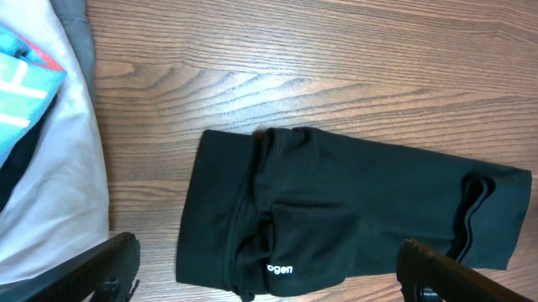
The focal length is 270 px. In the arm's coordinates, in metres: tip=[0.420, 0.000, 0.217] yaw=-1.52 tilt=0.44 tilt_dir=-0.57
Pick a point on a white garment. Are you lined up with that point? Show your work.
White garment: pixel (55, 212)
Where the gripper would land: (217, 161)
Gap right in the picture ≈ -0.138 m
Gap up in the picture ≈ -0.032 m
Picture right, in the arm's axes = (cos(yaw), sin(yaw)) = (cos(-1.52), sin(-1.52)) = (0.051, -0.999)
Picture up, in the arm's axes = (-sin(yaw), cos(yaw)) = (0.999, 0.051)
Move = gap right · picture right + gap up · picture up = -0.138 · (0.051, -0.999) + (-0.032) · (0.999, 0.051) = (-0.039, 0.136) m
New position = tip + move = (0.420, 0.000) + (-0.039, 0.136) = (0.381, 0.136) m
Length of the move = √((-0.039)² + 0.136²) = 0.141 m
Lined up (within 0.02 m)? 0.141 ≥ 0.02, so no
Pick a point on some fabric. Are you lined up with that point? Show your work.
Fabric: pixel (311, 198)
Where the gripper would land: (217, 161)
Gap right in the picture ≈ 0.113 m
Gap up in the picture ≈ -0.049 m
Picture right, in the arm's axes = (cos(yaw), sin(yaw)) = (cos(-1.52), sin(-1.52)) = (0.051, -0.999)
Picture up, in the arm's axes = (-sin(yaw), cos(yaw)) = (0.999, 0.051)
Move = gap right · picture right + gap up · picture up = 0.113 · (0.051, -0.999) + (-0.049) · (0.999, 0.051) = (-0.043, -0.115) m
New position = tip + move = (0.420, 0.000) + (-0.043, -0.115) = (0.377, -0.115) m
Length of the move = √((-0.043)² + (-0.115)²) = 0.123 m
Lined up (within 0.02 m)? 0.123 ≥ 0.02, so no
